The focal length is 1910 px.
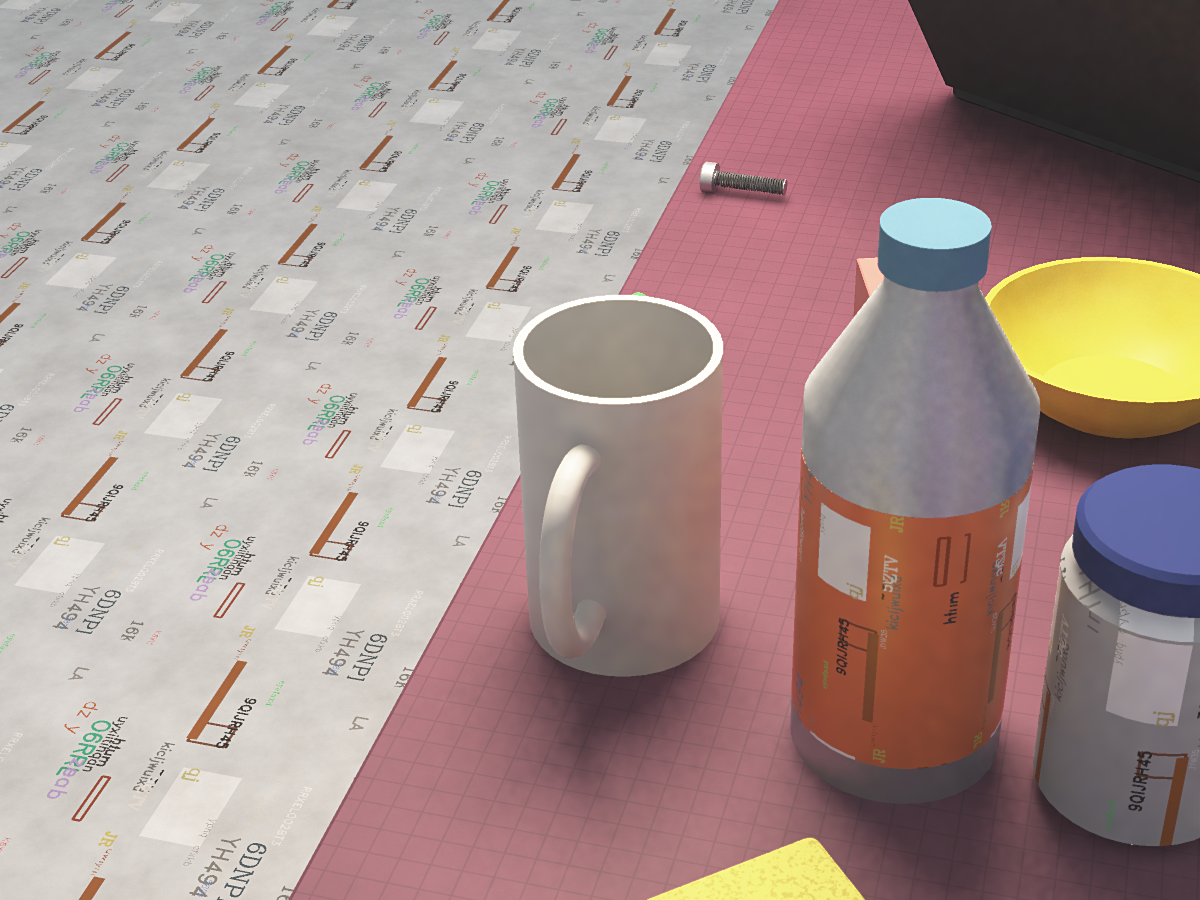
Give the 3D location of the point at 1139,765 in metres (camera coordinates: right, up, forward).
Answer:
(0.156, -0.092, 0.553)

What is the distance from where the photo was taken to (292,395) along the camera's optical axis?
81.45 inches

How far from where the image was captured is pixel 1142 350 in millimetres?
801

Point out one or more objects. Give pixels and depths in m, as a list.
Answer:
- bottle (912, 521): 0.534 m
- mug (621, 481): 0.603 m

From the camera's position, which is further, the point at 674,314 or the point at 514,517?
the point at 514,517

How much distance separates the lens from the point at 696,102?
8.783 ft

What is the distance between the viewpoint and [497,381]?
2.082 m

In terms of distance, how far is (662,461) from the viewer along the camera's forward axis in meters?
0.602

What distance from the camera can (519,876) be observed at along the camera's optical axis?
0.575 meters

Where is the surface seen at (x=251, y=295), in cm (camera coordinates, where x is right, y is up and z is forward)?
(-41.2, 18.2, 225.4)

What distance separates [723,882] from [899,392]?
0.473 ft

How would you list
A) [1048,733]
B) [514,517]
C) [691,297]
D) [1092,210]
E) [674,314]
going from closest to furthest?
1. [1048,733]
2. [674,314]
3. [514,517]
4. [691,297]
5. [1092,210]

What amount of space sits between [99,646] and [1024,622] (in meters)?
1.224

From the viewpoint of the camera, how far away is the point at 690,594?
639 mm

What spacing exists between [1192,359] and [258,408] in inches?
55.20

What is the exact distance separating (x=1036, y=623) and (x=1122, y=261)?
208 millimetres

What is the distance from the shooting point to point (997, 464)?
529mm

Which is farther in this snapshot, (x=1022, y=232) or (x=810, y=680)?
(x=1022, y=232)
